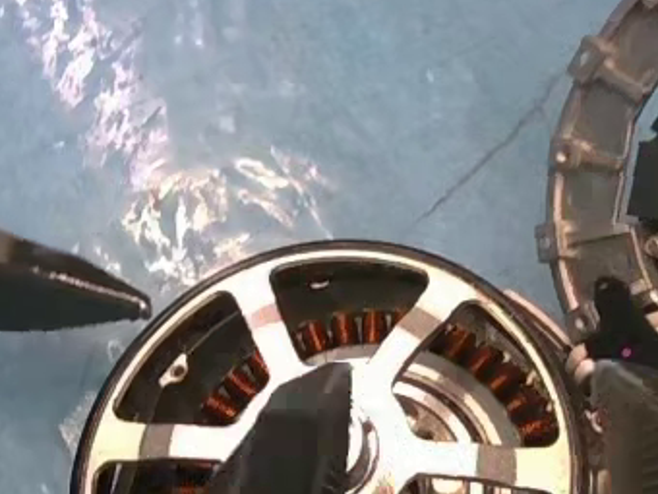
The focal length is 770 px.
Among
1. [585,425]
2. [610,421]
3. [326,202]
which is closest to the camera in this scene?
[610,421]

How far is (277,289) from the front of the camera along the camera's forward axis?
0.155m

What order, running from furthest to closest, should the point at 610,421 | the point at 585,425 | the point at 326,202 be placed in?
the point at 326,202, the point at 585,425, the point at 610,421

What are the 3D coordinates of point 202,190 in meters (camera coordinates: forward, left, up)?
(0.231, 0.037, 0.016)

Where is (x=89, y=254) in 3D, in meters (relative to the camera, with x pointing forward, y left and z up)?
(0.221, 0.067, -0.003)

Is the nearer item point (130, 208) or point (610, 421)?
point (610, 421)

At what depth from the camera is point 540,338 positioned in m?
0.142

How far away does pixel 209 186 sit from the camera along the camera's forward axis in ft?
0.759

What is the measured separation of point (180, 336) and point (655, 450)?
9.7 cm

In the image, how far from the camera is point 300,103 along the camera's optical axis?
0.244 metres

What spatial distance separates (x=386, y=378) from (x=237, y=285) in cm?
3.5

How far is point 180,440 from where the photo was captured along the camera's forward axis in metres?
0.140

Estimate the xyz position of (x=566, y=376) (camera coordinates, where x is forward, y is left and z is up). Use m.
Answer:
(0.140, -0.045, -0.025)

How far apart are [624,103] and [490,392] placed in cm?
6.0

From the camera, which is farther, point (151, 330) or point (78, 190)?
point (78, 190)

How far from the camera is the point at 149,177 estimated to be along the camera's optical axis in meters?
0.235

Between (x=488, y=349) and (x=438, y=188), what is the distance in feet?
0.272

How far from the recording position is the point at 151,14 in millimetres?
270

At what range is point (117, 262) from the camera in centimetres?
21.9

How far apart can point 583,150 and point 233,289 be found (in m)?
0.074

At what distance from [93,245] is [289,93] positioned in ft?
0.249

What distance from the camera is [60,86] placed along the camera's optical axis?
25.7 cm
